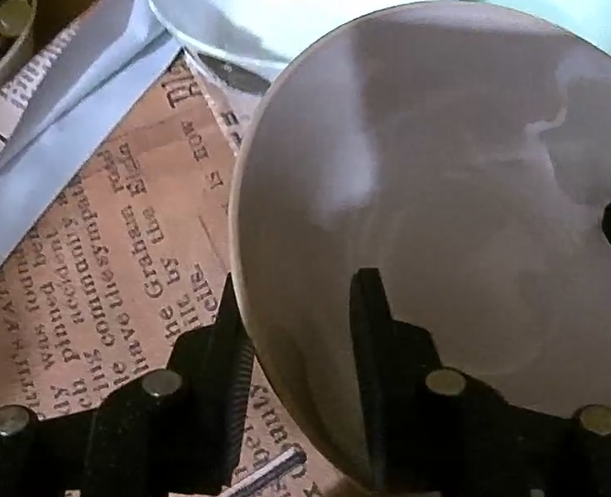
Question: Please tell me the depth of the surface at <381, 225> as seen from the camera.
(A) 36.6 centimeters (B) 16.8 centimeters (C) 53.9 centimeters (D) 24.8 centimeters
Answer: B

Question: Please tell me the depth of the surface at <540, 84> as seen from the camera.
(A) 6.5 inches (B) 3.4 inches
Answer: A

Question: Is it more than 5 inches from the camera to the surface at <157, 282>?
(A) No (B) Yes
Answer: B

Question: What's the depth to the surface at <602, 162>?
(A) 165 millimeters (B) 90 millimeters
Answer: A

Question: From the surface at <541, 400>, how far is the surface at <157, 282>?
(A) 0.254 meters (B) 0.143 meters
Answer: B

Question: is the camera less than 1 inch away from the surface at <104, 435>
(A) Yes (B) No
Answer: B

